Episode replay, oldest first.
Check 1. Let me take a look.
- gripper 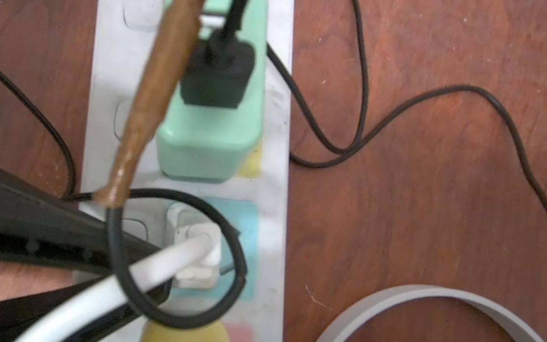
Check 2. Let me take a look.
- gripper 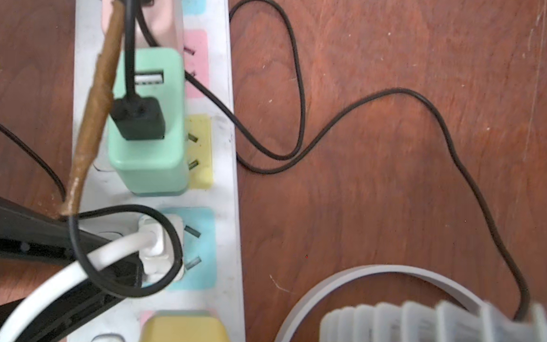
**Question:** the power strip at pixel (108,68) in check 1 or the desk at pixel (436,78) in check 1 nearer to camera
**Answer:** power strip

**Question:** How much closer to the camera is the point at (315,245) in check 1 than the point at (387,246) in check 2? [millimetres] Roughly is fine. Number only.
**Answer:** 34

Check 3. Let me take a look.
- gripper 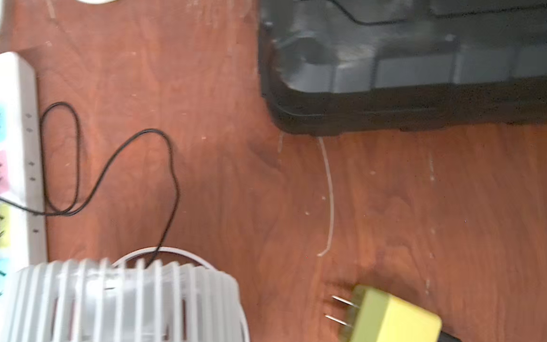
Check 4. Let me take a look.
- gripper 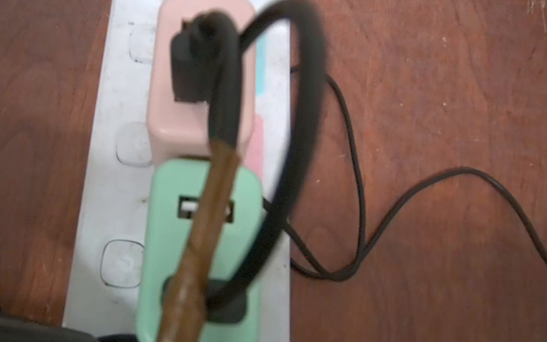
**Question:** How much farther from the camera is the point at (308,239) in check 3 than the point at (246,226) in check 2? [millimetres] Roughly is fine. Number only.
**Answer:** 72

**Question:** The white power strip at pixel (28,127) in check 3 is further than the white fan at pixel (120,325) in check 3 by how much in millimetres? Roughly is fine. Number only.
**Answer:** 117

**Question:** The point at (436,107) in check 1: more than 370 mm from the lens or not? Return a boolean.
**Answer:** False

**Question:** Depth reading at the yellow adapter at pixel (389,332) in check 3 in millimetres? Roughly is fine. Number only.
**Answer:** 201

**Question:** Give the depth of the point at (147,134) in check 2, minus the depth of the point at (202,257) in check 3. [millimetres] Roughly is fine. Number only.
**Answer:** -143

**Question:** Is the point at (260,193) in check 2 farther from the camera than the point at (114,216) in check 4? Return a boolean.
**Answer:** True

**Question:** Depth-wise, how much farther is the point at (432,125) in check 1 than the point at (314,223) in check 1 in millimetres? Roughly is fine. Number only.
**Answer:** 29

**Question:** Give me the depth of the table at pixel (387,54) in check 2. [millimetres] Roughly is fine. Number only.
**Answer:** 220

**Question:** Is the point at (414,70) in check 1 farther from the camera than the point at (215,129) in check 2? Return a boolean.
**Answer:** True

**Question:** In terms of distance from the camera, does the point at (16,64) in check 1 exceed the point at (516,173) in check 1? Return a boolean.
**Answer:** False

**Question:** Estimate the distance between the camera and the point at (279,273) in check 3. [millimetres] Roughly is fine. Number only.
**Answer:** 236

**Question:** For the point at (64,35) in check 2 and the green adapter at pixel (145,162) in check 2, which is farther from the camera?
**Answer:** point at (64,35) in check 2

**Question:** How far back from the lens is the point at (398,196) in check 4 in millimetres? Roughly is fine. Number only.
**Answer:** 174

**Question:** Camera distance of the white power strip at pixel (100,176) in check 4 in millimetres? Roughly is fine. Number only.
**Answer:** 127

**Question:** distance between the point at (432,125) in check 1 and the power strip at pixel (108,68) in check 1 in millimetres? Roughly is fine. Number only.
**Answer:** 158

